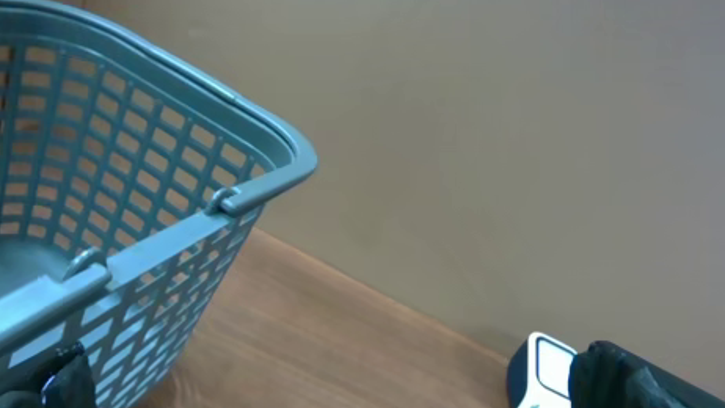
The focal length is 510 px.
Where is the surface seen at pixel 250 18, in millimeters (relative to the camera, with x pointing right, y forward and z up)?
(-160, 708, 264)

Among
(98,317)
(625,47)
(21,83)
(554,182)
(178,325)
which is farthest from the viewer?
(554,182)

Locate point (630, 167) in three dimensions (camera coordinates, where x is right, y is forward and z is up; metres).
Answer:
(0.359, 0.696, 0.050)

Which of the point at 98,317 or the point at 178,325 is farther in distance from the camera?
the point at 178,325

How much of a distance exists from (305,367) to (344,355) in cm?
6.8

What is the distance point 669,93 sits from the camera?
2.146 feet

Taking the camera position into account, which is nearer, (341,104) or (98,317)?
(98,317)

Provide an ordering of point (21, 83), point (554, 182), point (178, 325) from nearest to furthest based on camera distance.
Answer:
point (178, 325)
point (21, 83)
point (554, 182)

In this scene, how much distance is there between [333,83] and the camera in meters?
0.722

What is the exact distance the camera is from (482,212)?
756 millimetres

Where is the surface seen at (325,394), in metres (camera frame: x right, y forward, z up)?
(-0.043, 0.589, -0.218)

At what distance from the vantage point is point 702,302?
74.9 cm

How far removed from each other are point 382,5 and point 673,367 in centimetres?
69.0

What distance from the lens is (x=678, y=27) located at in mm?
625

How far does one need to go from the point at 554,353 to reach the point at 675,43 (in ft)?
1.432

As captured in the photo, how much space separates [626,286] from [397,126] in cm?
40.8

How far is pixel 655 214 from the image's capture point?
71.4 cm

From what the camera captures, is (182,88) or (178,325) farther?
(182,88)

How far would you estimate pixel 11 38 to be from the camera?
406mm

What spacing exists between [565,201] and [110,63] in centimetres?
60.0

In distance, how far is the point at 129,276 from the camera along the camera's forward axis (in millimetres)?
205

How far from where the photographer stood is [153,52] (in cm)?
44.7

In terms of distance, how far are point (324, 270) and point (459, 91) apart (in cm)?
34.0
